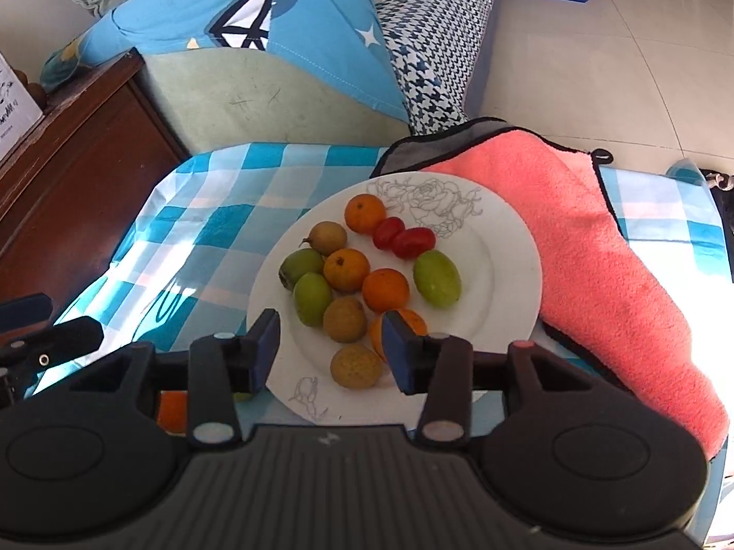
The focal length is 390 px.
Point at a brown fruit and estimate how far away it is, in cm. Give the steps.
Pixel: (345, 319)
Edge pixels: (323, 320), (367, 320)
Span in pixels = 367 - 323 = 44 px
True span ~ 2.8 cm
Depth = focal length * true span / span in pixels = 390 * 2.8 / 44 = 24.8 cm
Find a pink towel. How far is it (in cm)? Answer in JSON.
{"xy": [594, 241], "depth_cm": 19.1}
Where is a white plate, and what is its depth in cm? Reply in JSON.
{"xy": [505, 252], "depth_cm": 23.2}
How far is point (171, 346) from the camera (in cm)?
29.8
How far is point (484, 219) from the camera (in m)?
0.255
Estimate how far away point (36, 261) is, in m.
0.340
